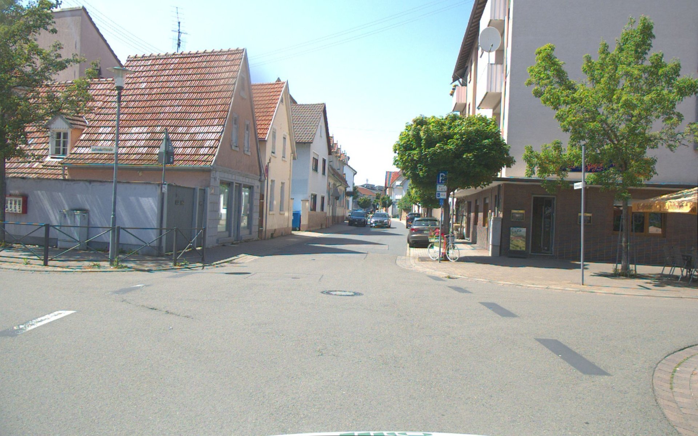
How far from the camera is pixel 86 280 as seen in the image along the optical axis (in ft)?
39.1

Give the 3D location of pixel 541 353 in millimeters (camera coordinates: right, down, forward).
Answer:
(2075, 1473, 6528)

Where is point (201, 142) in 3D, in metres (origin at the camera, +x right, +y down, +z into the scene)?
(-5.62, -2.50, 21.49)

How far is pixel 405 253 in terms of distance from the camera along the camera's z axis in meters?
24.5

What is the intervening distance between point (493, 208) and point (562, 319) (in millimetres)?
17389

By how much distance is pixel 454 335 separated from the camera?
7240 mm

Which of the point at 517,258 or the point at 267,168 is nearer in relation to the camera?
the point at 517,258

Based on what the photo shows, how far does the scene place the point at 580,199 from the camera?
22.3 metres

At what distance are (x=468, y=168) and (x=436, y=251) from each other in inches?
131

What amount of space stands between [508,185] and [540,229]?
338 centimetres

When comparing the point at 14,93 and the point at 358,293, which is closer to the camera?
the point at 358,293

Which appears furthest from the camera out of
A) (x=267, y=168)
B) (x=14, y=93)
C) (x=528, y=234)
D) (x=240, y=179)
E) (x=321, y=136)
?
(x=321, y=136)

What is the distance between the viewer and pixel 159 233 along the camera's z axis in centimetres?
1669

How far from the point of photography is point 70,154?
24123mm

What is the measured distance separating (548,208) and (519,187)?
5.20 ft

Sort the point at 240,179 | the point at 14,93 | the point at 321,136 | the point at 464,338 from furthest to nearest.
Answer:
the point at 321,136 > the point at 240,179 > the point at 14,93 > the point at 464,338

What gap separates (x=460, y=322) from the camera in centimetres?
814

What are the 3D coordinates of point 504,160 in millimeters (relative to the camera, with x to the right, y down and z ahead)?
(5202, -1804, 20397)

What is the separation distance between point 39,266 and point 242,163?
11.4 meters

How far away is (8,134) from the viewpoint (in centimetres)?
1695

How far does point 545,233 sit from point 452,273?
9.53 metres

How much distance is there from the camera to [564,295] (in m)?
12.8

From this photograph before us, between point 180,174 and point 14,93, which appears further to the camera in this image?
point 180,174
